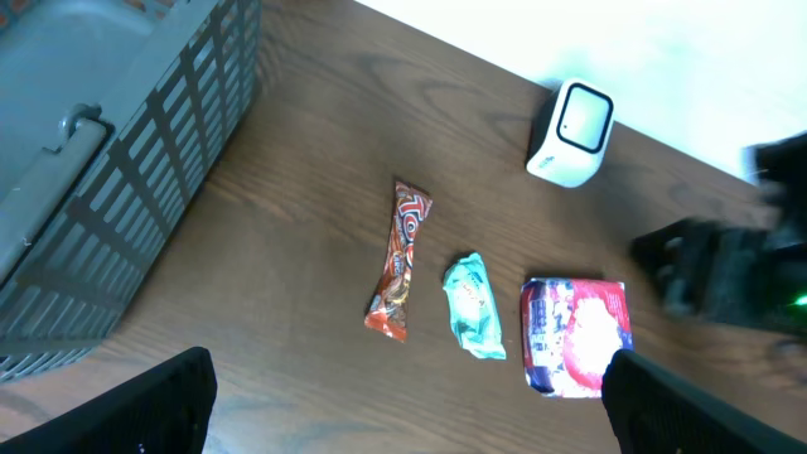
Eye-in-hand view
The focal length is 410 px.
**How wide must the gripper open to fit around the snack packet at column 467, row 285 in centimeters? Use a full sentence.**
A grasp on the snack packet at column 467, row 285 requires a jaw opening of about 5.2 cm.

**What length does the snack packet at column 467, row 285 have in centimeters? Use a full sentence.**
In real life, the snack packet at column 467, row 285 is about 11.4 cm long.

